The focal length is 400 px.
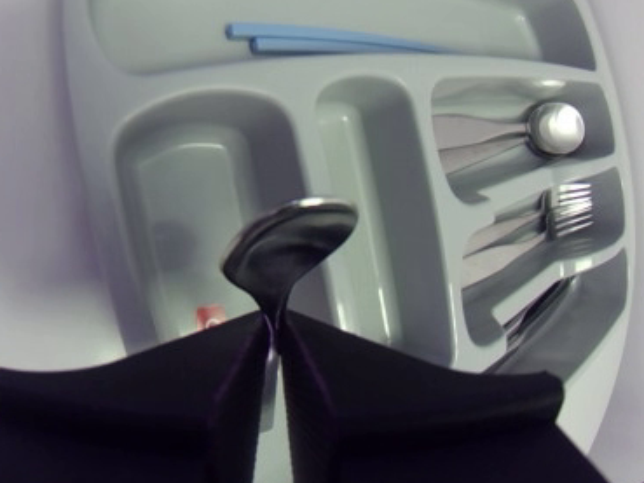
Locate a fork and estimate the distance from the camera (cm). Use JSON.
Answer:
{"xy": [566, 208], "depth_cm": 27.1}

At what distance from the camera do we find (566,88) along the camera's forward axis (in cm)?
22.8

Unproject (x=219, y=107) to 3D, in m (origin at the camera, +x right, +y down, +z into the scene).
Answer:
(-0.033, -0.044, 0.122)

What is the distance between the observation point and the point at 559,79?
19.6 cm

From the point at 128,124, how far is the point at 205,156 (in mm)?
42

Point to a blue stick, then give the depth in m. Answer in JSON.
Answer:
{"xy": [339, 39], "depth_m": 0.171}

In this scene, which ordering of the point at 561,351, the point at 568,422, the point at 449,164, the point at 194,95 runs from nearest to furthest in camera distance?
the point at 194,95 < the point at 449,164 < the point at 561,351 < the point at 568,422

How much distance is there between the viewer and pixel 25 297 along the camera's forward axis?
0.113 m

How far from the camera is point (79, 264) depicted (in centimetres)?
12.4

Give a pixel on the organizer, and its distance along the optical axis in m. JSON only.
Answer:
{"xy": [112, 95], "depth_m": 0.098}

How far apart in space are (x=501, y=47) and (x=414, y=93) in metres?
0.176

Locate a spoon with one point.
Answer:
(292,243)

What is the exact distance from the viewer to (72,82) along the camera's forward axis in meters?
0.093

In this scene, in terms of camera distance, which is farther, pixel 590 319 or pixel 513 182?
pixel 590 319

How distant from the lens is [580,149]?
0.875 ft

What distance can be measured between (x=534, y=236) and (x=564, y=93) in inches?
4.48

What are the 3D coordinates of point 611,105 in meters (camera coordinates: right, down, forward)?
(0.241, -0.103, 0.246)

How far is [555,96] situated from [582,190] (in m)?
0.078

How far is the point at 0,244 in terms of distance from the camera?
108 mm

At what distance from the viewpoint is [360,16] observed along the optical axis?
0.183 m
